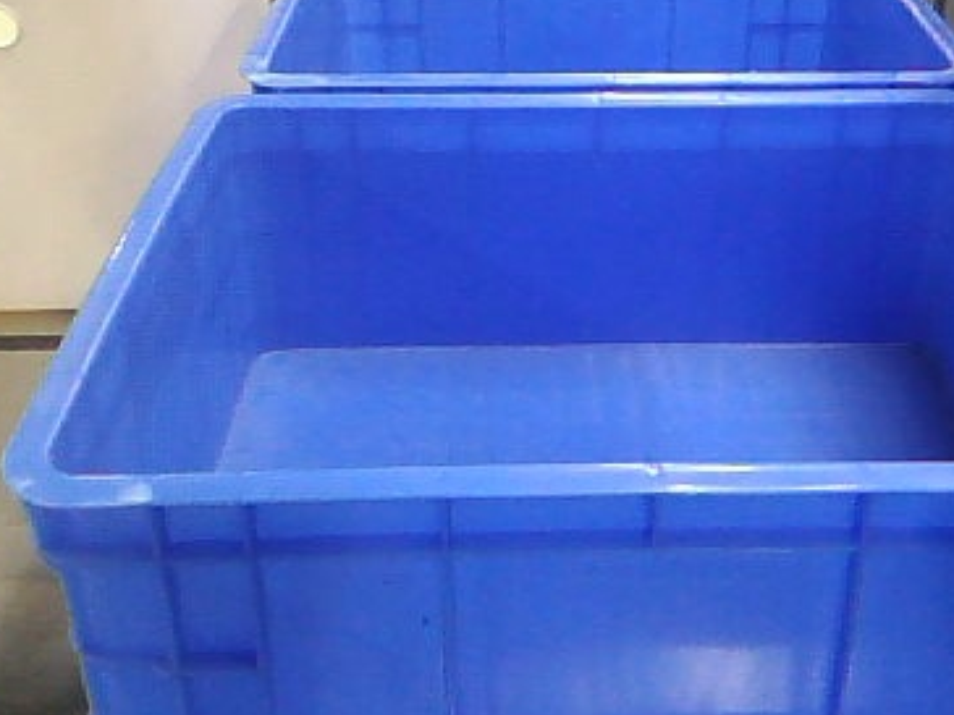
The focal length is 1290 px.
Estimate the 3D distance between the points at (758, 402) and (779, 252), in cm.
8.5
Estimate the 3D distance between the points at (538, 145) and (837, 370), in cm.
21.8
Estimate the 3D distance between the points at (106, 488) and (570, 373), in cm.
36.5
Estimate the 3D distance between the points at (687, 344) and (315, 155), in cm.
24.0
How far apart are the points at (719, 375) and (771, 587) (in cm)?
29.4
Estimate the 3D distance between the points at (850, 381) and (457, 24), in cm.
46.3
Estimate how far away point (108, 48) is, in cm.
72.6
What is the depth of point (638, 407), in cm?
71.4
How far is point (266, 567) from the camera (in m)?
0.430
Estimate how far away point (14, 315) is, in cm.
81.5
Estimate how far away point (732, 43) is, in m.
1.042
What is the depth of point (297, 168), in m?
0.704
